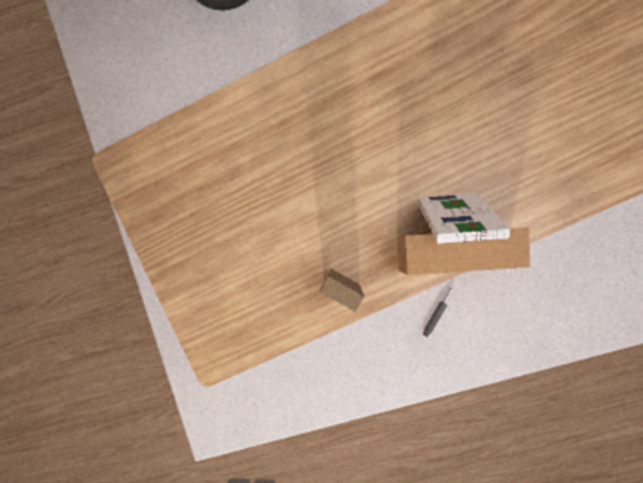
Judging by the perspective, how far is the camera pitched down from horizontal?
87°

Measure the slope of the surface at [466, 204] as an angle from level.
66°

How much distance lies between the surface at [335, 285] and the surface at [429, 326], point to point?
15.4 centimetres

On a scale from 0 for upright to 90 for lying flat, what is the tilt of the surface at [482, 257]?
90°

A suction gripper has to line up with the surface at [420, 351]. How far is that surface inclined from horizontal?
0°

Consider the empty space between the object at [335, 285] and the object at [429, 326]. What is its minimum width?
8.4 centimetres

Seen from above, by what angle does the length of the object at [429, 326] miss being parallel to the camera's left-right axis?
62°

